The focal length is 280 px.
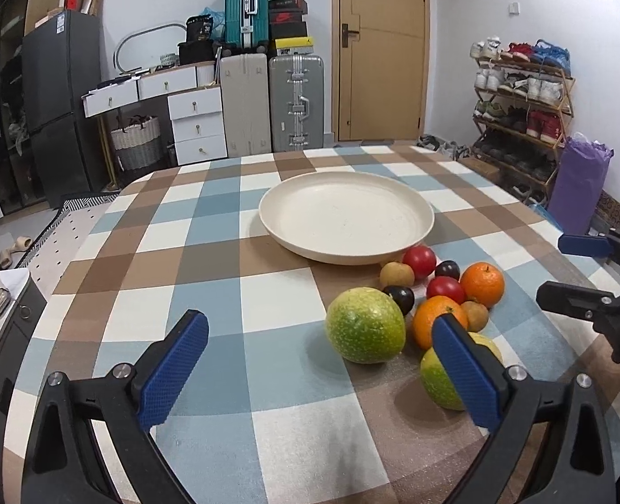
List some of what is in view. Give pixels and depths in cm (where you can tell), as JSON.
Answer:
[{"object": "dark fridge", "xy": [60, 102]}, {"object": "door", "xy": [381, 44], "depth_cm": 199.7}, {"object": "cream plate", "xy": [347, 220], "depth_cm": 37.3}, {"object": "shoe rack", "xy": [523, 111], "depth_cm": 128.8}]

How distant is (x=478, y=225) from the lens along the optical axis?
0.367m

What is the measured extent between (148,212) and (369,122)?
2.570 metres

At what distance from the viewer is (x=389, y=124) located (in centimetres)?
254.4

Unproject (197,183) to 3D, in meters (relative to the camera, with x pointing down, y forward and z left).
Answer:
(-0.136, 0.513, 0.230)

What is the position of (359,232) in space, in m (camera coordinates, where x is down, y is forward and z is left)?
(-0.025, 0.351, -0.063)

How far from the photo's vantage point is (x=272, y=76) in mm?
1622

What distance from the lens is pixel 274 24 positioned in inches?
58.18

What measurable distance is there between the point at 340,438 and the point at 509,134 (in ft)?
7.628

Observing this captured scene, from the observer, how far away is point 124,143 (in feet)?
5.384

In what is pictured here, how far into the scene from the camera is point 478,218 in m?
0.385

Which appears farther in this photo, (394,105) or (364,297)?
(394,105)

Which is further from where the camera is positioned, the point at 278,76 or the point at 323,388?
the point at 278,76

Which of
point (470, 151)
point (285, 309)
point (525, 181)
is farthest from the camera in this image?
point (470, 151)

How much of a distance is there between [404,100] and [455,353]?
2.949m

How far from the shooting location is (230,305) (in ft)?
0.849

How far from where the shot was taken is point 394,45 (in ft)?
6.601

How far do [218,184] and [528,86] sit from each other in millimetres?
1891
